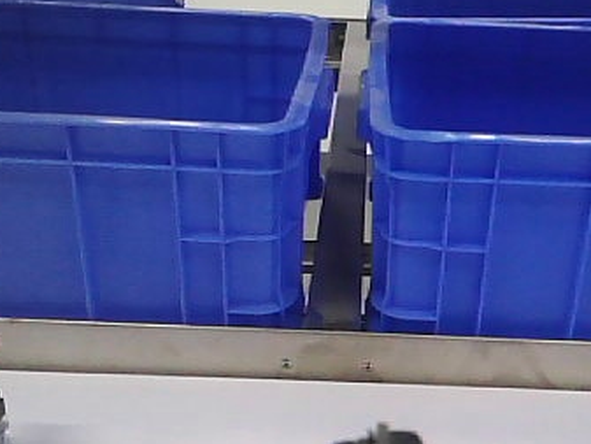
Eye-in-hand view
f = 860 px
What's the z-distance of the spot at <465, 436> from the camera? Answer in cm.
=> 52.0 centimetres
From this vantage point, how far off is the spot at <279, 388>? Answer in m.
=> 0.579 metres
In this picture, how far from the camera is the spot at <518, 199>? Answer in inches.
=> 21.1 inches
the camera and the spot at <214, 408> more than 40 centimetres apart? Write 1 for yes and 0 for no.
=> 1
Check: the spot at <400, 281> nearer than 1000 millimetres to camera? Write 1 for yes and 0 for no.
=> 1
